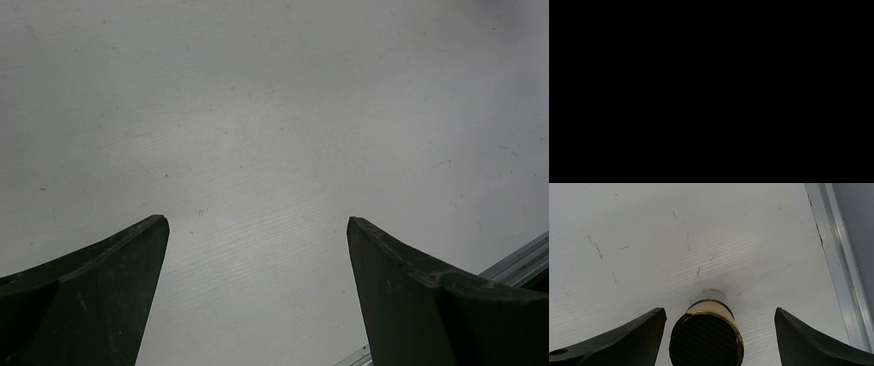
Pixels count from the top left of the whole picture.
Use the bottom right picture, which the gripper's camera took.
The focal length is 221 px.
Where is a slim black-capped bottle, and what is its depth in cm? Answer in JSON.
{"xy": [706, 349], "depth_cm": 11.7}
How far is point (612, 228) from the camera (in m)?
0.276
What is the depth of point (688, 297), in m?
0.286
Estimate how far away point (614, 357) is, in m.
0.083
